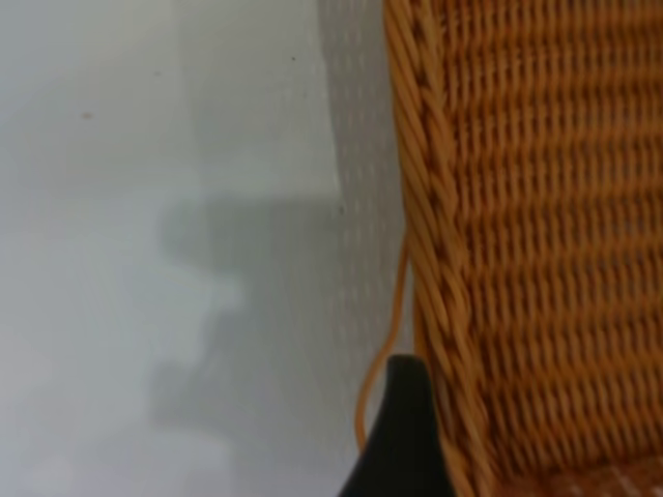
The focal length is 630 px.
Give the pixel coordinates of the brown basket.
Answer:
(538,227)

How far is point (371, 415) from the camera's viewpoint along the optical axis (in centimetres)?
27.6

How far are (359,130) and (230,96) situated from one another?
5.9cm

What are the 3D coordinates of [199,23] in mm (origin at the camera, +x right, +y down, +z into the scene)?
(-62, -104, 284)

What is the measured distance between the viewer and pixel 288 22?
0.286 meters

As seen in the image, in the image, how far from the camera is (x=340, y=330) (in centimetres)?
27.5

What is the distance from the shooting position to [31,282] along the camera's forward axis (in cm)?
26.9

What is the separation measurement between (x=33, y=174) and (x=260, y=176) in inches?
3.76

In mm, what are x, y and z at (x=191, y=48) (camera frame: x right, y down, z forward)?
(-65, -92, 282)

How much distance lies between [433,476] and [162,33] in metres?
0.249

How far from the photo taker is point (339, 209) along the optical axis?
27.9 centimetres

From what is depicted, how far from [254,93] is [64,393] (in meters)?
0.151

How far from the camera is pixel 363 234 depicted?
0.279 metres

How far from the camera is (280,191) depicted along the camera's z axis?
0.279 metres

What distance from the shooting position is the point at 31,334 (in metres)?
0.267
